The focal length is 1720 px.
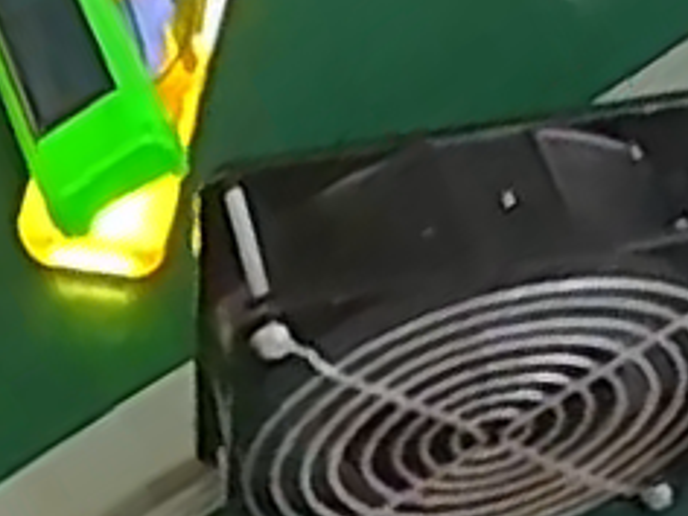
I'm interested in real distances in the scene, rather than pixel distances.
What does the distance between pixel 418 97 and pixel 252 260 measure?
274mm

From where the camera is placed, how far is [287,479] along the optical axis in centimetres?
38.5

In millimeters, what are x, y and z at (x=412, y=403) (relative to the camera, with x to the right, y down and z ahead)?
(15, 31, 368)

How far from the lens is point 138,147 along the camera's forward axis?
466 millimetres

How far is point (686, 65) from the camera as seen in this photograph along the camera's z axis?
0.577 m

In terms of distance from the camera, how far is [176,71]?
51.8 cm

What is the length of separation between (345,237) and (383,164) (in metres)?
0.021

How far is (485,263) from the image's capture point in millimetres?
346

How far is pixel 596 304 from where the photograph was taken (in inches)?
14.19

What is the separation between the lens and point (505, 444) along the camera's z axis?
1.290ft

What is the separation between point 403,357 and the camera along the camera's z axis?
0.357 meters

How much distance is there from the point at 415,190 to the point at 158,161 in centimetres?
12.7

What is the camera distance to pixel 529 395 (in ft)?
1.255

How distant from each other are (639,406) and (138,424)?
0.415 ft

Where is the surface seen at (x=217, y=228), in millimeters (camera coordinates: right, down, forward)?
(-26, -6, 359)

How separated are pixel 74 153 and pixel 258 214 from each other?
0.419 ft

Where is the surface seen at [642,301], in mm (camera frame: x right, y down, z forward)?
(61, 9, 362)
